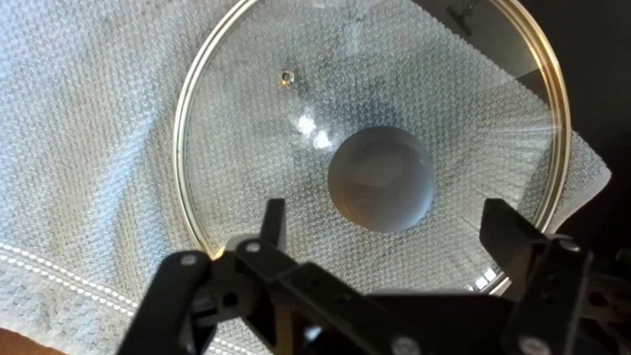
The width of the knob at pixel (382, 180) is 59 millimetres.
